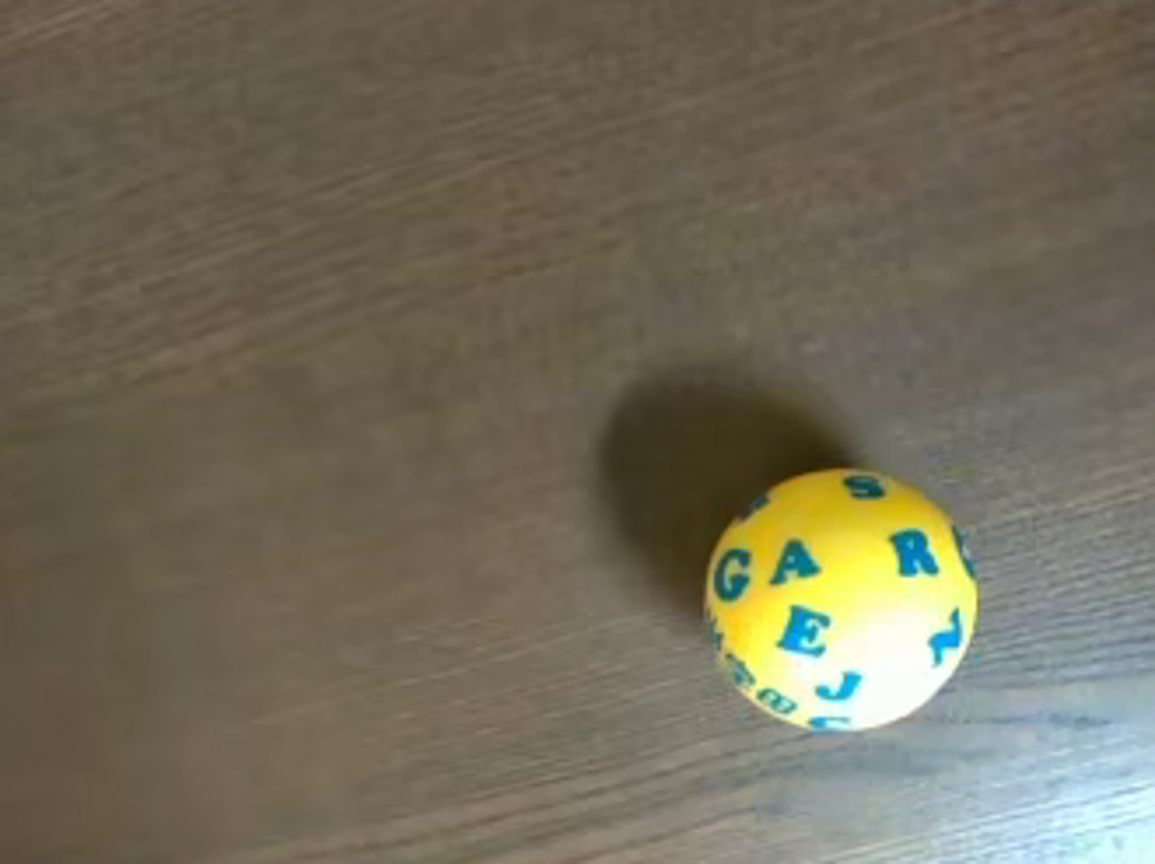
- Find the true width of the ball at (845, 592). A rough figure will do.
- 6 cm.
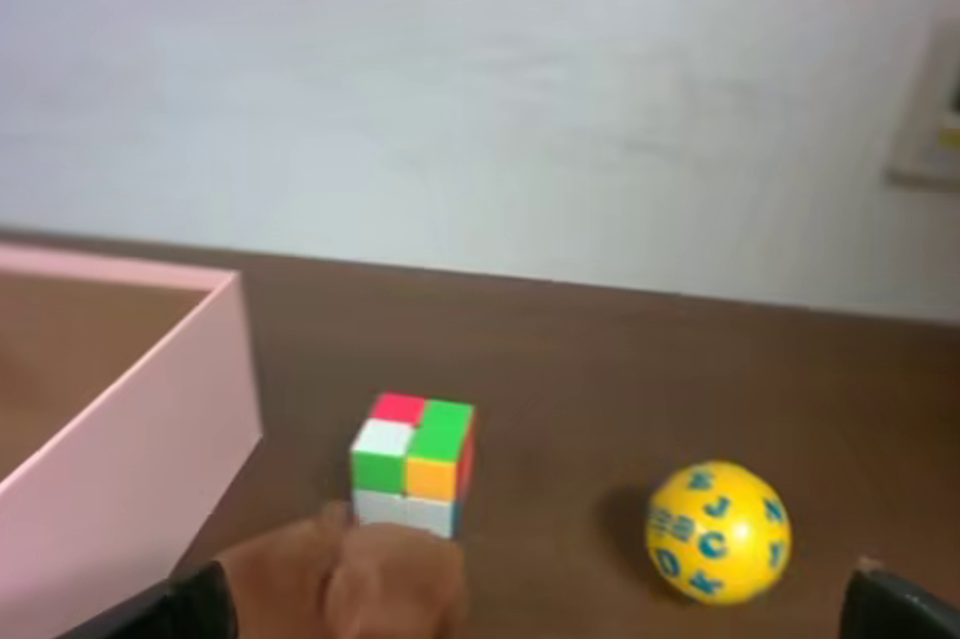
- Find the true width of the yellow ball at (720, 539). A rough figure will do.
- 6 cm.
